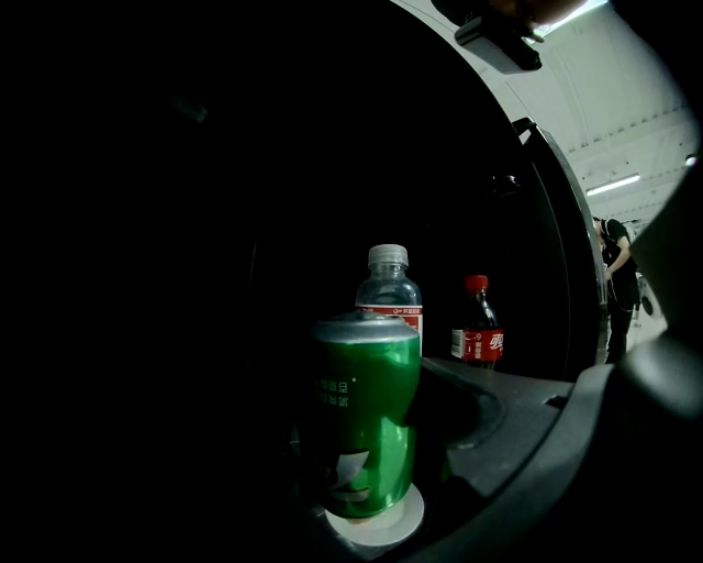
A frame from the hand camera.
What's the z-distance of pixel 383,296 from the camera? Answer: ~5.5 inches.
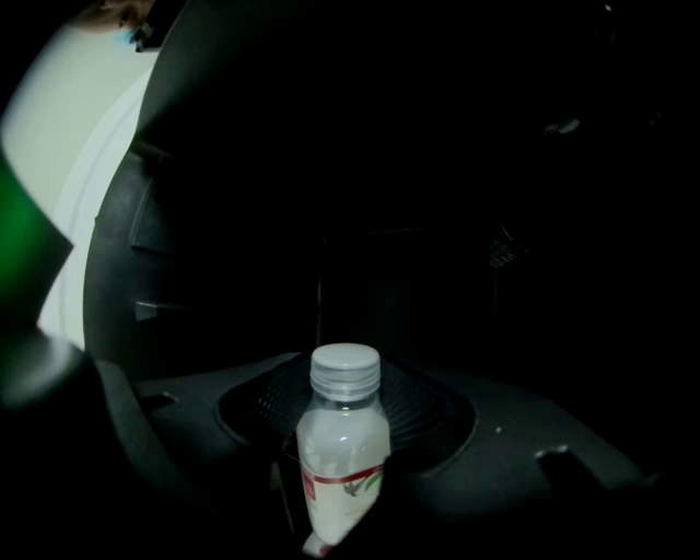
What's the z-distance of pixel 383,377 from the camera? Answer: ~3.4 inches.
